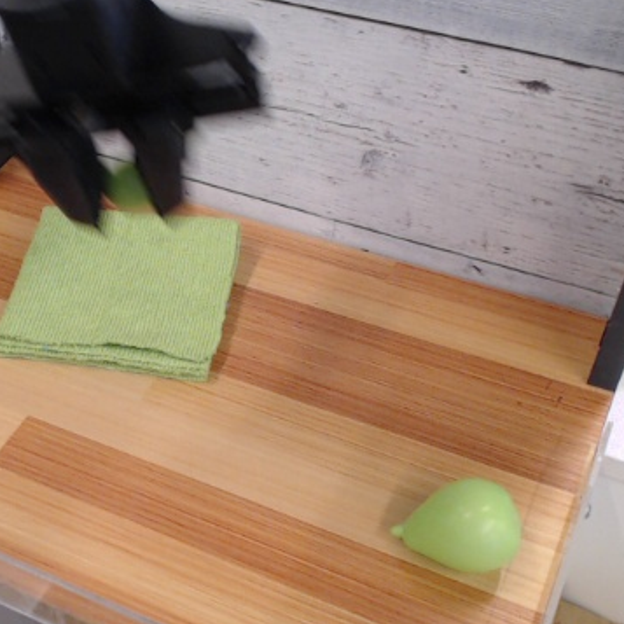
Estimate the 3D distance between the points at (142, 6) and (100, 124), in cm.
3.8
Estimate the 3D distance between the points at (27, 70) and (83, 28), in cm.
2.4
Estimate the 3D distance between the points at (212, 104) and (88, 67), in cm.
4.3
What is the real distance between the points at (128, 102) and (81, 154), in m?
0.03
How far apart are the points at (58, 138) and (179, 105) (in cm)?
3.9
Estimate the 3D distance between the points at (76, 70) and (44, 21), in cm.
2.0
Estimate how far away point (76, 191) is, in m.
0.35
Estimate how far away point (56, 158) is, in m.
0.33
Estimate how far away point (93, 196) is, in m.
0.37
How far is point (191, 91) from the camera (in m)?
0.33
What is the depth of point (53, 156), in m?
0.33
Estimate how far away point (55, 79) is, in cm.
30.8
